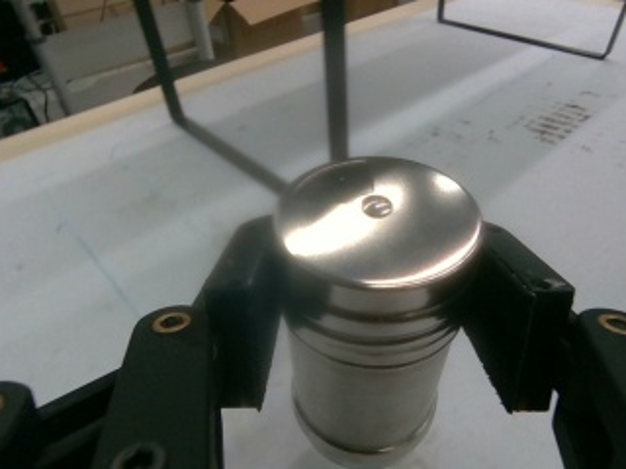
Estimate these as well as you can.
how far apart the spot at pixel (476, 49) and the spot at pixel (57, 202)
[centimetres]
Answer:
41.4 centimetres
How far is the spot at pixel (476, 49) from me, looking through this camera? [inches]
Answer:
17.4 inches
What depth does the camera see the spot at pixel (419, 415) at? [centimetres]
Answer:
9.0 centimetres
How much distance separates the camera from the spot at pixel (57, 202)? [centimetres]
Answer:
28.0 centimetres
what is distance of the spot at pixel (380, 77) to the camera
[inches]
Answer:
15.8 inches
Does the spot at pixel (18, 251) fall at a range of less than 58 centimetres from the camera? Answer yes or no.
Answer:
Yes
